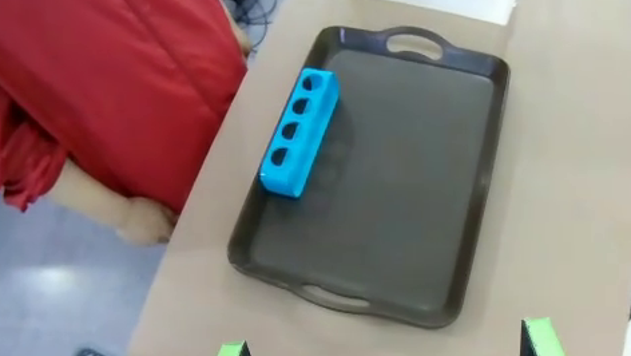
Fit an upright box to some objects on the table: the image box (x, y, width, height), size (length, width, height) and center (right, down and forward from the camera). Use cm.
dark brown tray: [229, 27, 280, 301]; [42.2, 28.7, 1.9]; [8.9, -3.6, 63.0] cm

